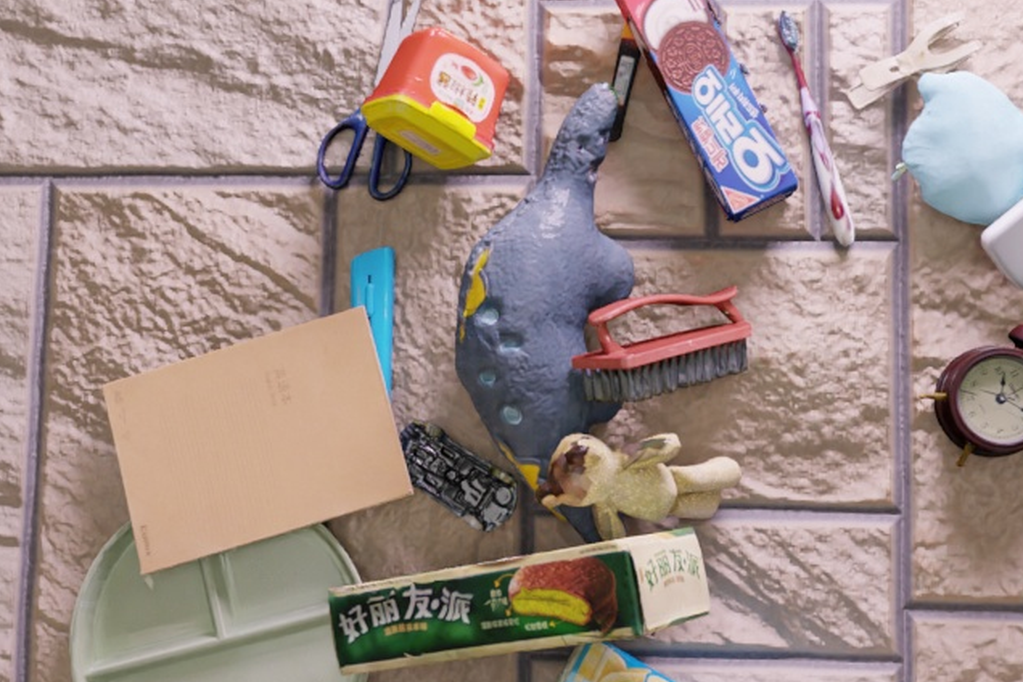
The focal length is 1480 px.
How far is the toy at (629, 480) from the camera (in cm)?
104.3
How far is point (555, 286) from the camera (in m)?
1.031
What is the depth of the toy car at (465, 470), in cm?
109.9
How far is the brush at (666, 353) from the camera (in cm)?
105.6
